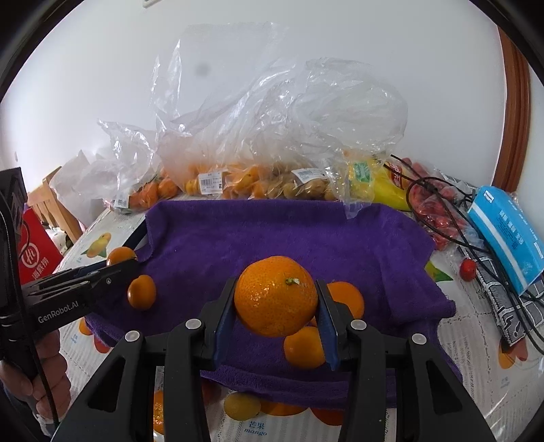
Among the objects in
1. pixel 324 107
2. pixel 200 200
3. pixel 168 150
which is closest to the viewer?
pixel 324 107

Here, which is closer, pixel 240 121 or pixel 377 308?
pixel 377 308

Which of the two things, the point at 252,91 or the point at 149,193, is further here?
the point at 149,193

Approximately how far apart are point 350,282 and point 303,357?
0.317 feet

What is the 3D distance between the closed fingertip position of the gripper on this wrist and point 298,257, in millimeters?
101

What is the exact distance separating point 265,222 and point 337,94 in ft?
0.591

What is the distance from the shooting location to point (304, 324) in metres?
0.092

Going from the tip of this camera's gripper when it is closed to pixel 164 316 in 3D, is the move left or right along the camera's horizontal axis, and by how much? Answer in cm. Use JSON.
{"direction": "left", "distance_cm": 11.3}

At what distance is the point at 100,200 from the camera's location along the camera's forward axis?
0.420 meters

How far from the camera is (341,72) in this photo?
4.38 inches

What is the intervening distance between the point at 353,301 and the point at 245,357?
0.096m

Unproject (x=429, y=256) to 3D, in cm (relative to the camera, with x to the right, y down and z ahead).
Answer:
(17.8, 2.9, 19.4)

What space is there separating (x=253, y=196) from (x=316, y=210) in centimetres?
11.2

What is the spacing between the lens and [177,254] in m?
0.244

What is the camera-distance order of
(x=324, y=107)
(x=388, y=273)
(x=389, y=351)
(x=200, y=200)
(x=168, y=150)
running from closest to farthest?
(x=389, y=351) → (x=388, y=273) → (x=324, y=107) → (x=168, y=150) → (x=200, y=200)

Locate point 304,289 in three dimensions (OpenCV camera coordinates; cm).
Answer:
(1.3, 2.7, 9.3)

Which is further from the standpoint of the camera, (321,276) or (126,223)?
(126,223)

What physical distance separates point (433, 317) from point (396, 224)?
0.381 ft

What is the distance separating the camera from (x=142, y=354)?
56 mm

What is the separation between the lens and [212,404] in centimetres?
11.7

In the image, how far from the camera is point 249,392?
0.371 ft

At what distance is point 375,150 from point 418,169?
160mm

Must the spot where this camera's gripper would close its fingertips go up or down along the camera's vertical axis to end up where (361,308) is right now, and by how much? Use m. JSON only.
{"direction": "down", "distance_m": 0.021}

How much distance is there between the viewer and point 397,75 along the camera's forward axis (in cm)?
25.2

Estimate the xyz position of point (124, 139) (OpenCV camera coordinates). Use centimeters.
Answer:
(-22.7, -13.8, 23.0)

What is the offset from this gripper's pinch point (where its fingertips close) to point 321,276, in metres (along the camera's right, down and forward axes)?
(0.045, 0.009, 0.076)

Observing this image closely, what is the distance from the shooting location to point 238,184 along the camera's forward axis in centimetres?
31.3
